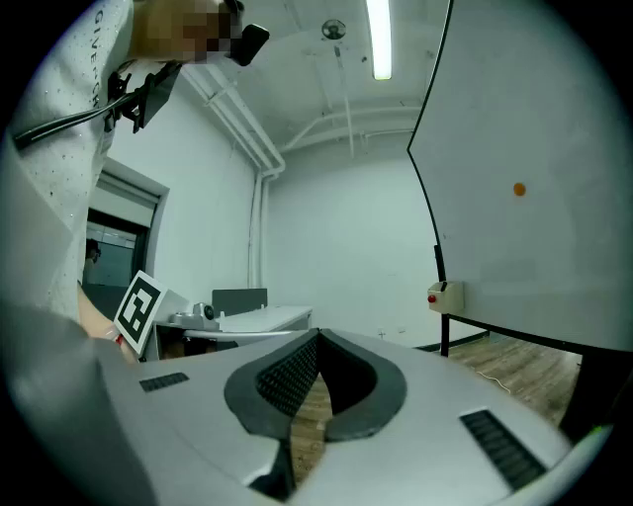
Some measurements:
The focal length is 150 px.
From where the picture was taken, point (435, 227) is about 0.6 meters away.
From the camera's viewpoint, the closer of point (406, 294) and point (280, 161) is point (406, 294).
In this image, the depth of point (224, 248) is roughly 1.5 meters.
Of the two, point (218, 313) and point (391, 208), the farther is point (391, 208).
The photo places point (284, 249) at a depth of 2.2 meters.
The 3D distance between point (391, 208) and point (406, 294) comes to 1.2 meters.
